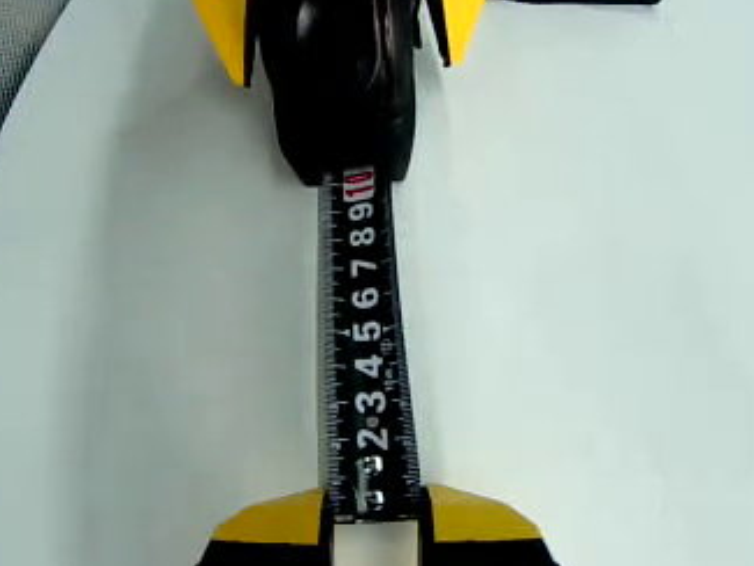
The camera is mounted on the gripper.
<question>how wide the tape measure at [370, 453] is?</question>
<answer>Width-wise, the tape measure at [370, 453] comes in at 22 millimetres.</answer>
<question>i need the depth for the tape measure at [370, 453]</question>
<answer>From the viewpoint of this photo, the tape measure at [370, 453] is 119 millimetres away.</answer>
